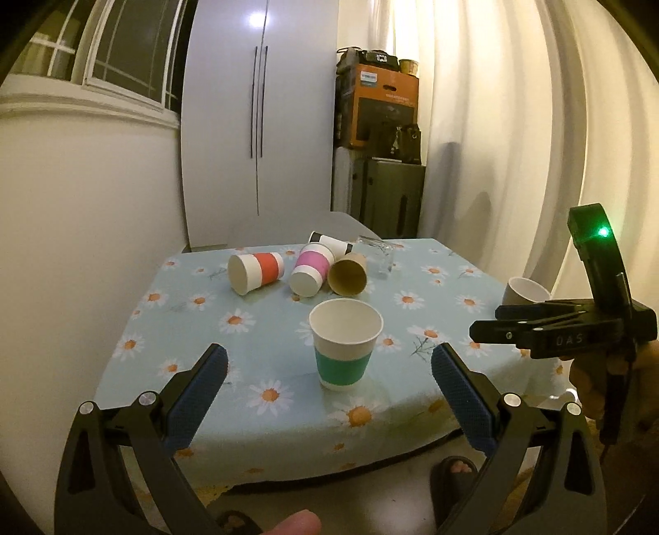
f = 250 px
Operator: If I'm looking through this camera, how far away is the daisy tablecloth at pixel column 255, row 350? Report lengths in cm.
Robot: 33
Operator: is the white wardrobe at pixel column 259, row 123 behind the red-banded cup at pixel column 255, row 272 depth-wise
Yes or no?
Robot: yes
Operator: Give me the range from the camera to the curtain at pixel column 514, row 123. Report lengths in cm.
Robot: 68
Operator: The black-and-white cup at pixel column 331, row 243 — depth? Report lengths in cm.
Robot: 53
